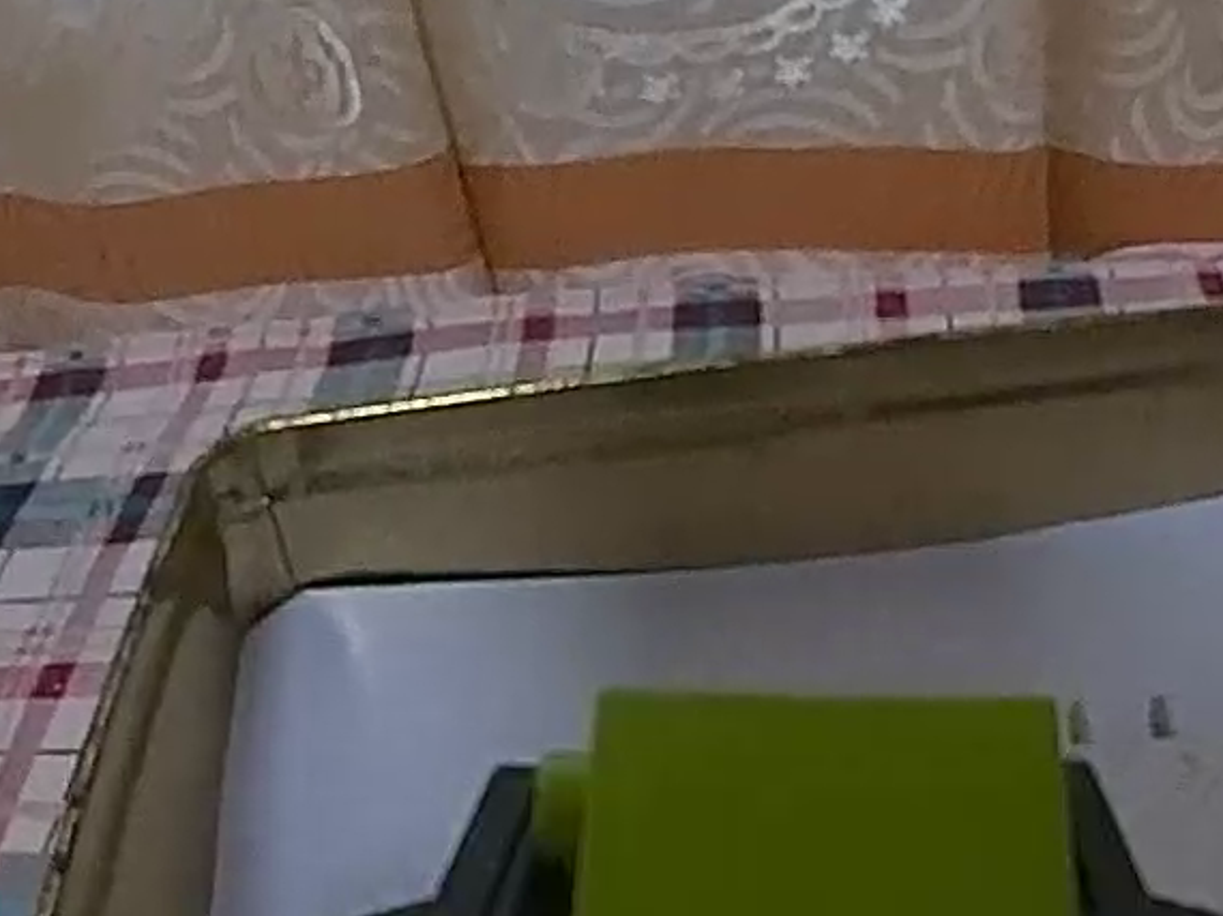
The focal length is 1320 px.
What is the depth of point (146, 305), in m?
0.324
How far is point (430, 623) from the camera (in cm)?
20.7
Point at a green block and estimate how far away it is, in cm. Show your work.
Position in the image: (820, 895)
Edges: (572, 910), (1076, 913)
Apparent span = √((1076 - 572)² + (913 - 910)²) = 504 px
True span ≈ 3.8 cm
Depth = focal length · true span / apparent span = 1320 · 3.8 / 504 = 10.0 cm
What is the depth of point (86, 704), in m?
0.215
